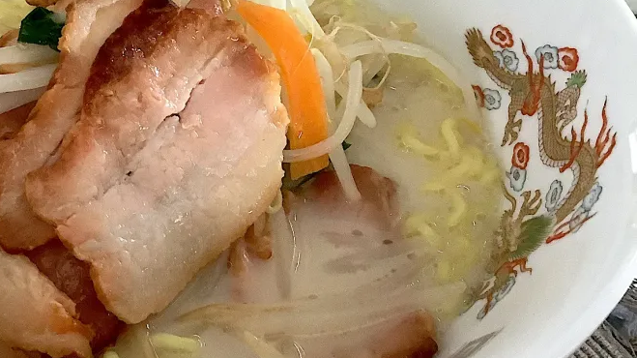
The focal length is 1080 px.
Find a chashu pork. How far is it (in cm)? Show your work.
Pixel: (164, 154)
Edges: (106, 305), (219, 17)
Size in the image = √((219 − 106)² + (305 − 17)²) = 309 px
Actual size ≈ 6.8 cm
Depth = focal length × actual size / size in the image = 1080 × 6.8 / 309 = 23.8 cm
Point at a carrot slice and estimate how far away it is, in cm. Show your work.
Pixel: (294, 80)
Edges: (269, 7), (321, 167)
Size in the image = √((321 − 269)² + (167 − 7)²) = 168 px
Actual size ≈ 4.2 cm
Depth = focal length × actual size / size in the image = 1080 × 4.2 / 168 = 27.0 cm
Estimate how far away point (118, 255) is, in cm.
23.2
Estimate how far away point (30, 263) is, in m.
0.230
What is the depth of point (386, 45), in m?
0.294
